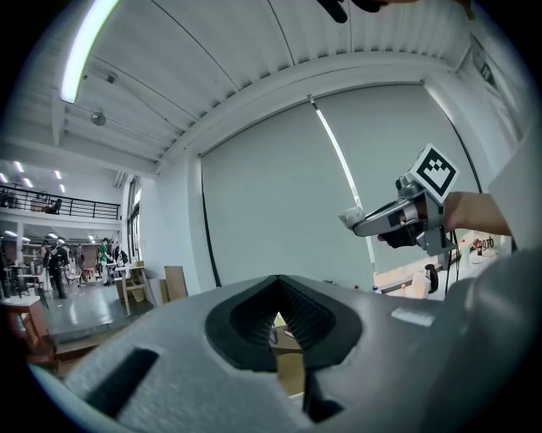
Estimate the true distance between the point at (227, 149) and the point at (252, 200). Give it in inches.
roughly 32.3 in
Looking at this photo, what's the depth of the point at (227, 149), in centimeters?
roughly 150.1 cm
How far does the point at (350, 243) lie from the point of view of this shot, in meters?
roughly 0.949 m
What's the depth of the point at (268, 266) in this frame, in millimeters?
roughly 1215 mm
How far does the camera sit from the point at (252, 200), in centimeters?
roughly 131.5 cm
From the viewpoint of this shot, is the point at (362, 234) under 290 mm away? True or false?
true
